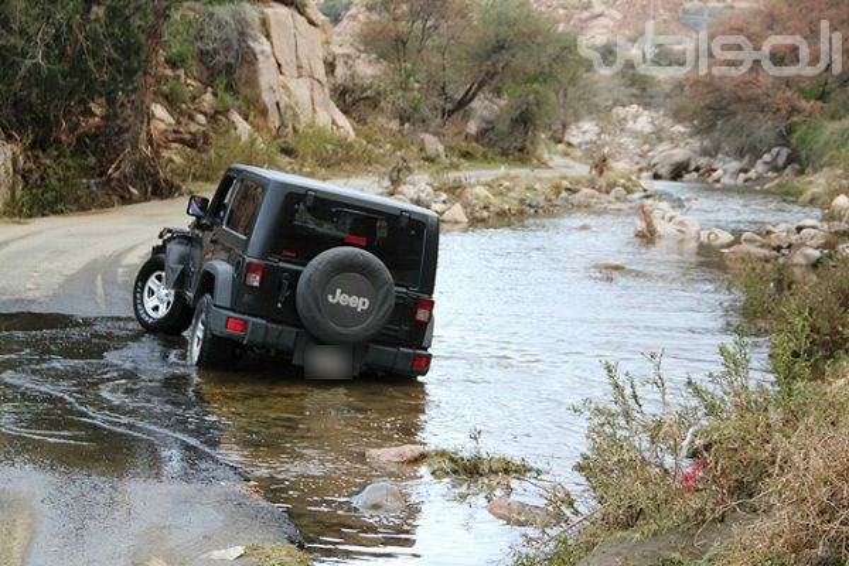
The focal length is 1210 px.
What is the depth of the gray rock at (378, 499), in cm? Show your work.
Endpoints: (350, 500), (406, 500)
Real size ≈ 32.5 cm
Size in the image = 406 − 350 = 56 px
Distance = focal length × real size / size in the image = 1210 × 32.5 / 56 = 702.2 cm
